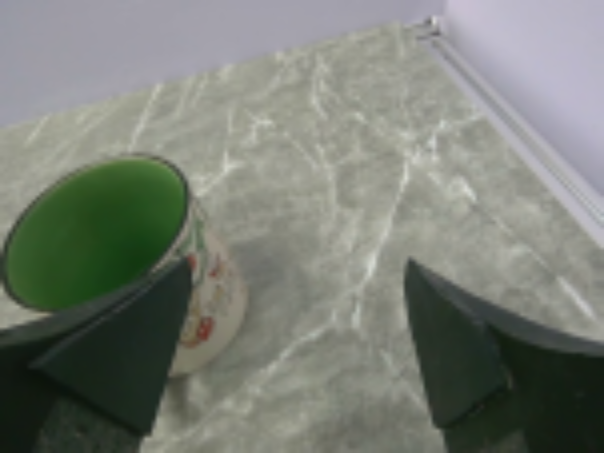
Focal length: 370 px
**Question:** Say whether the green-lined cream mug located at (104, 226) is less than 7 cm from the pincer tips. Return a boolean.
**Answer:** False

